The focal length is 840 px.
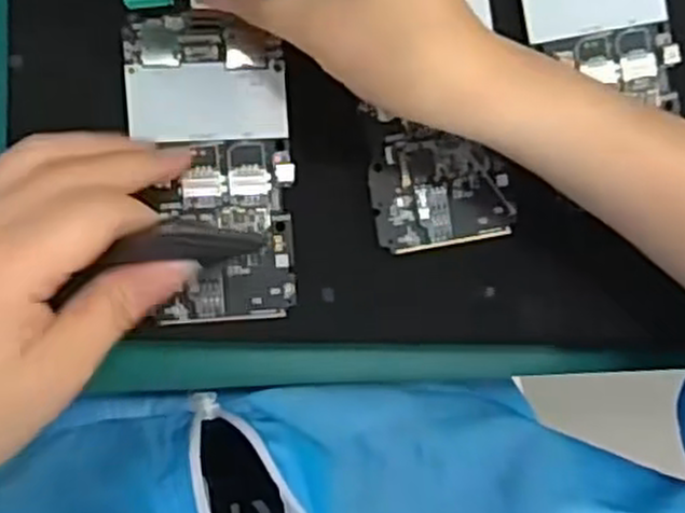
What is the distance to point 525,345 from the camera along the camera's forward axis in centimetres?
39.4

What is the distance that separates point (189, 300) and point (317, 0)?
13.3cm

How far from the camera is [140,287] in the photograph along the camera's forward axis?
0.934ft

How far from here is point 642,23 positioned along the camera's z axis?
395mm

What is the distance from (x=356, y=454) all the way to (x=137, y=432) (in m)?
0.090

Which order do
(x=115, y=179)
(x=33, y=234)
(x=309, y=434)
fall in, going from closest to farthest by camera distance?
(x=33, y=234) < (x=115, y=179) < (x=309, y=434)

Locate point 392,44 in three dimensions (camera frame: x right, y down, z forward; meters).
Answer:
(0.017, -0.075, 0.305)

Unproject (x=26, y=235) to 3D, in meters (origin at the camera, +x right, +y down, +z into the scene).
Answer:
(-0.095, -0.006, 0.252)

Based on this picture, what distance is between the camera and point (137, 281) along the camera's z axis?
284 mm

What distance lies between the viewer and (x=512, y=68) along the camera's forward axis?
1.057 ft

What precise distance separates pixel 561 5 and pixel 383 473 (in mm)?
222

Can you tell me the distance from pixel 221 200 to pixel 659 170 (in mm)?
179

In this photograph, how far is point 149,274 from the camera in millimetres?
286

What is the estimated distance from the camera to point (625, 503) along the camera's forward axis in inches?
12.00

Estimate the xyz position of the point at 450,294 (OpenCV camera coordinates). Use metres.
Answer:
(0.050, 0.018, 0.396)

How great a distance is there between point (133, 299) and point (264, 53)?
5.30 inches

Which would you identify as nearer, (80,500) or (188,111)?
(80,500)

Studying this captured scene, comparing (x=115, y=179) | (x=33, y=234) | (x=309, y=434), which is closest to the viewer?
(x=33, y=234)

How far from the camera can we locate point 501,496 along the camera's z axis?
1.016ft

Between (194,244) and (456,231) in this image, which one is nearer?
(194,244)

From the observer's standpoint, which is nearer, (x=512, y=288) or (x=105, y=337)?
(x=105, y=337)

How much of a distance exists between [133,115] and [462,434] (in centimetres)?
19.3

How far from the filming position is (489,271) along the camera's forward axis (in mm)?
387
